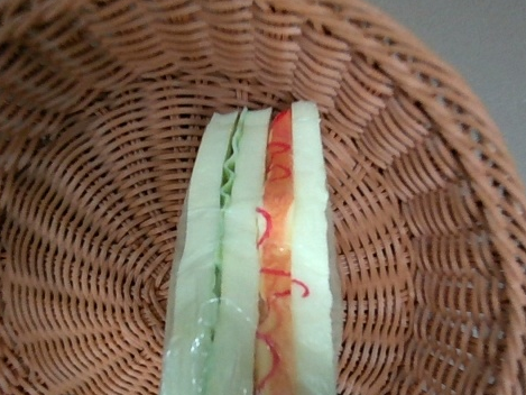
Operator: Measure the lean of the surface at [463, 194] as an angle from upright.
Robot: 23 degrees
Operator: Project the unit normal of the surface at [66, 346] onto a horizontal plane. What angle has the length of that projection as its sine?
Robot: 7 degrees
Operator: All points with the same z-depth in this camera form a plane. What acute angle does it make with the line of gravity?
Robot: 82 degrees
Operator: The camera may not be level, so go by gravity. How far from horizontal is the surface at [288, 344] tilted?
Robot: 44 degrees
